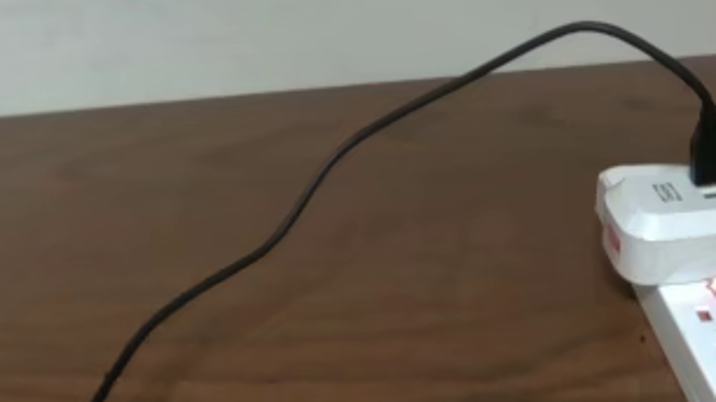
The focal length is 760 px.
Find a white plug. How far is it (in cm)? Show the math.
Location: (684, 230)
Endpoints: (686, 167), (686, 281)
Apparent size = 281 - 167 = 114 px
Actual size ≈ 5.2 cm
Depth = focal length × actual size / apparent size = 760 × 5.2 / 114 = 34.7 cm
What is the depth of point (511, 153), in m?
0.498
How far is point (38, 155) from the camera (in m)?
0.570
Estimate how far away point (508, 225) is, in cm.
42.6
